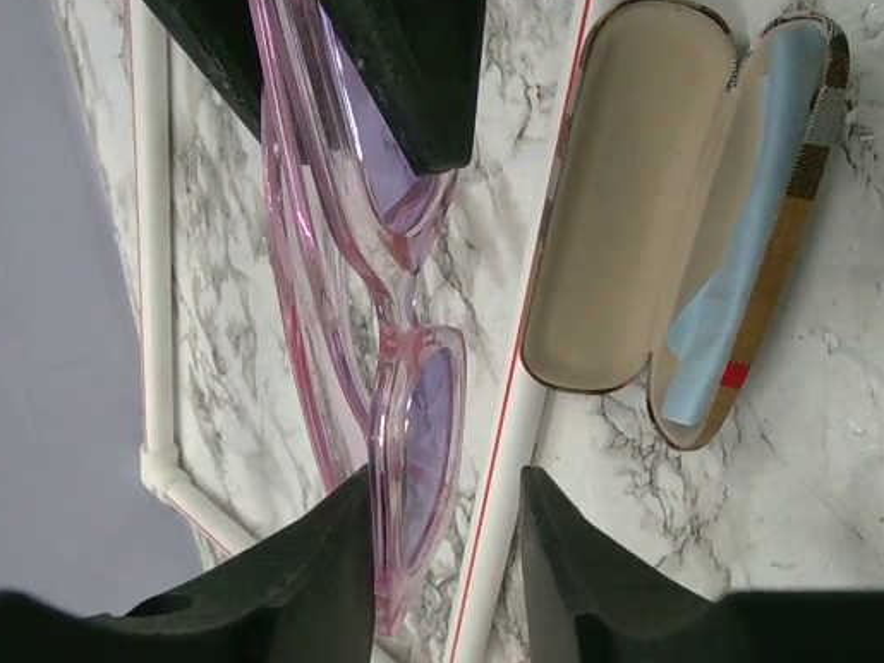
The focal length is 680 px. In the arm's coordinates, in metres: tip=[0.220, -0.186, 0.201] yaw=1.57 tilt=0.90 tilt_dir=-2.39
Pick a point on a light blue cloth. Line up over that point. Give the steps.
Light blue cloth: at (706, 327)
Where the gripper would land: (713, 368)
Error right in the picture ≈ -0.009 m
Error up in the picture ≈ 0.013 m
Picture right, in the arm's axes = (cos(yaw), sin(yaw)) = (cos(1.57), sin(1.57)) = (0.001, 1.000)
Picture up, in the arm's axes = (-sin(yaw), cos(yaw)) = (-1.000, 0.001)
Move = error right × picture right + error up × picture up = -0.009 × (0.001, 1.000) + 0.013 × (-1.000, 0.001) = (-0.013, -0.009) m
Target = tip + move = (0.220, -0.186) + (-0.013, -0.009) = (0.207, -0.195) m
Distance to move = √((-0.013)² + (-0.009)²) = 0.016 m
Lined up to begin with (within 0.02 m)? 0.016 < 0.02, so yes
